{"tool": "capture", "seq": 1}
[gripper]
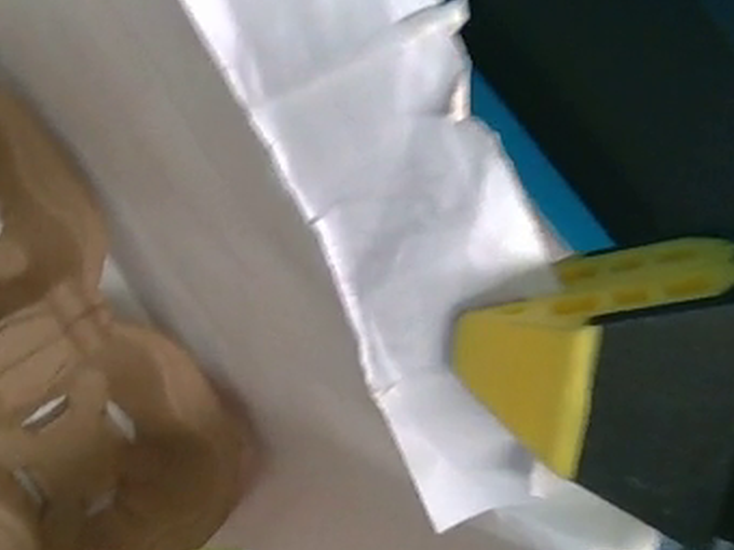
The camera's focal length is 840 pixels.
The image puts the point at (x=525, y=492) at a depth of 19.4 cm.
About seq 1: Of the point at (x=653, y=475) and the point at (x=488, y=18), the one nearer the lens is the point at (x=653, y=475).
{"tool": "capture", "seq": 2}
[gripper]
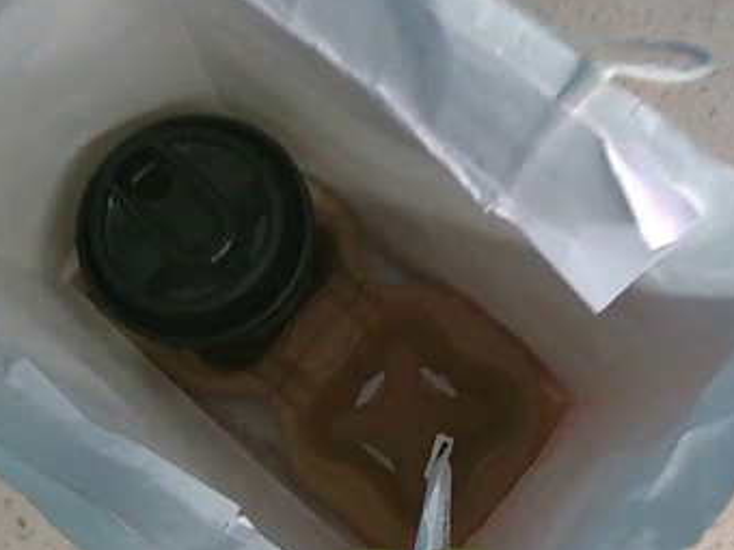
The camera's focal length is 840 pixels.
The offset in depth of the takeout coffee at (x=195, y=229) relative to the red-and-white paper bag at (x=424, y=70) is 10.5 cm.
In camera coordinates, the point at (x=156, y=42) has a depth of 30.6 cm.
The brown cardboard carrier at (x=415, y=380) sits 41.4 cm from the camera.
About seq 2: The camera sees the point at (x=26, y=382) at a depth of 19.9 cm.
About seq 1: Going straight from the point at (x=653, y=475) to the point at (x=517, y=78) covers 54.1 cm.
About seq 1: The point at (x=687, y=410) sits 16.2 cm from the camera.
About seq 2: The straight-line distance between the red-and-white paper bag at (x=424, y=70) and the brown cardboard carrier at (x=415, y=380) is 23.5 cm.
